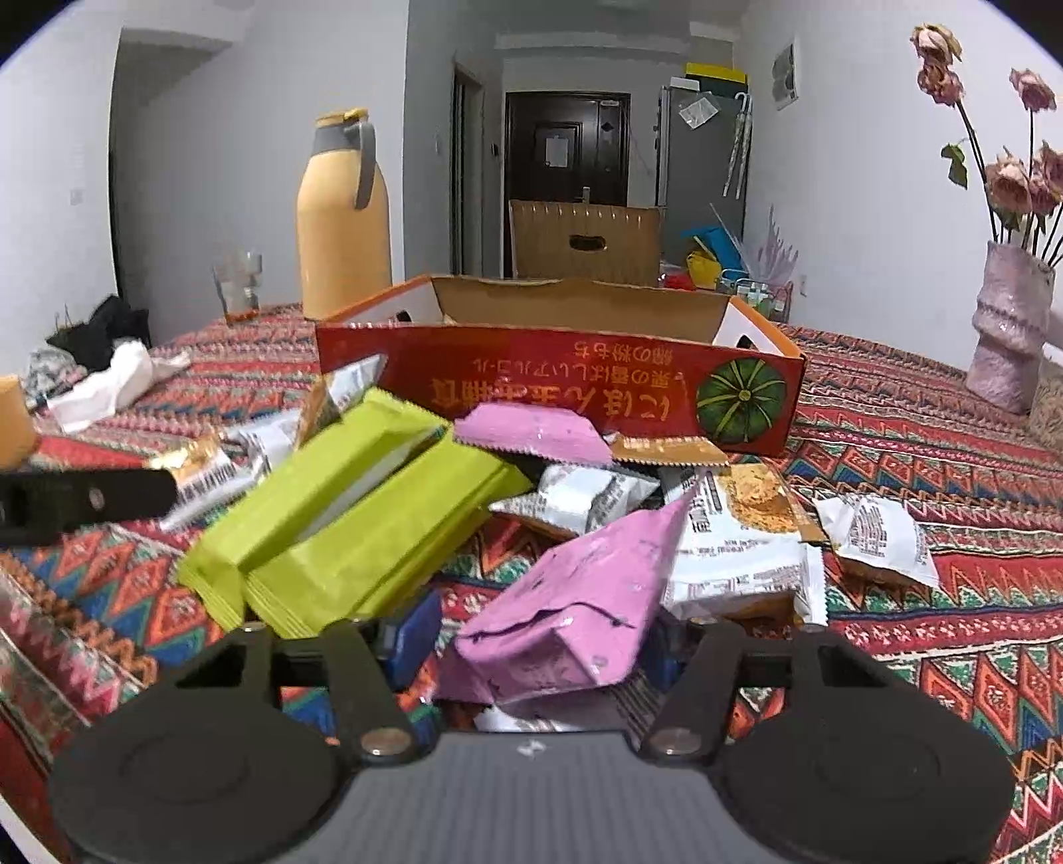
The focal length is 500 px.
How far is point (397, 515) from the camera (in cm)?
18.9
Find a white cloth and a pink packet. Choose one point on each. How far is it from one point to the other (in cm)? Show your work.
White cloth: pixel (119, 382), depth ≈ 37.1 cm
Pink packet: pixel (551, 433), depth ≈ 24.2 cm
Difference across the image ≈ 44.4 cm
Depth difference = 37.1 - 24.2 = 12.9 cm
Total distance = √(difference across the image² + depth difference²) = √(44.4² + 12.9²) = 46.2 cm
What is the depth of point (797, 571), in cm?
16.7
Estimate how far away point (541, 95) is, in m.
3.67
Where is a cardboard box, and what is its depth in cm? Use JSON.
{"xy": [648, 361], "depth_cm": 28.3}
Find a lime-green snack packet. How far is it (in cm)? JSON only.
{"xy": [359, 451], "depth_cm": 21.9}
